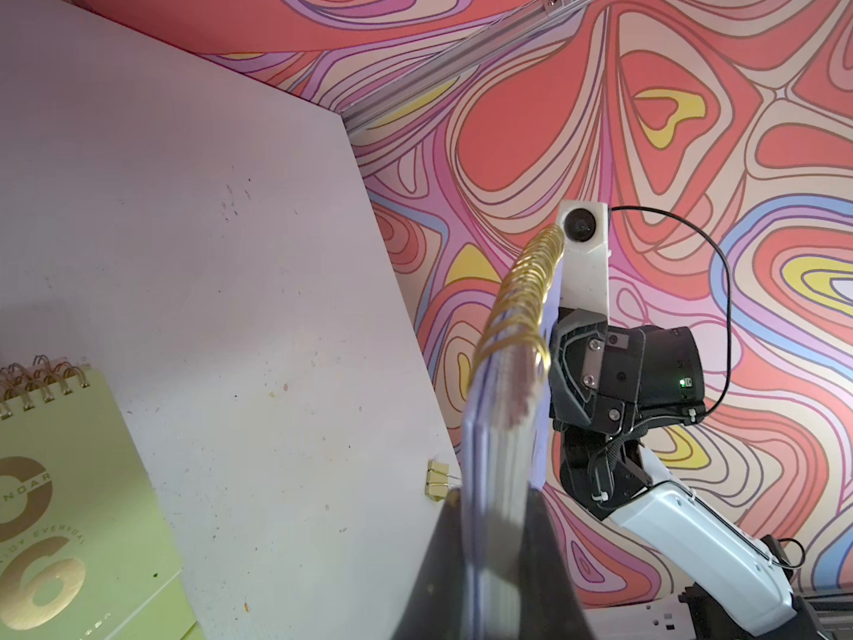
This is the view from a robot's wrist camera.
Question: Aligning with the yellow-green calendar. Lateral correction? Vertical correction? Give it in cm. Return JSON. Count left and up as positive.
Answer: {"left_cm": 23.1, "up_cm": -12.7}

Question: With 3 centimeters more along my pointing direction, would I still be short of the yellow-green calendar? Return JSON.
Answer: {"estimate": true}

